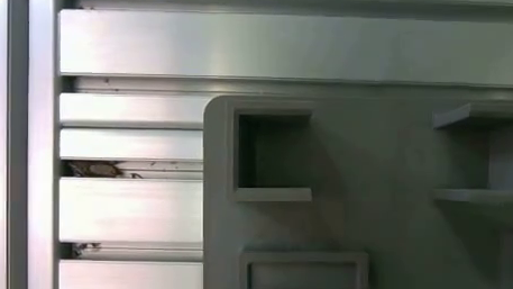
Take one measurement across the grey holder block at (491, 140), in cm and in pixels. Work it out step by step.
Physical span ~ 3.8 cm
Endpoints: (491, 102), (491, 201)
Apparent span = 201 - 102 = 99 px
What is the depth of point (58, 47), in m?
0.21
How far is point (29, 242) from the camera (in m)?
0.21
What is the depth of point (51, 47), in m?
0.21
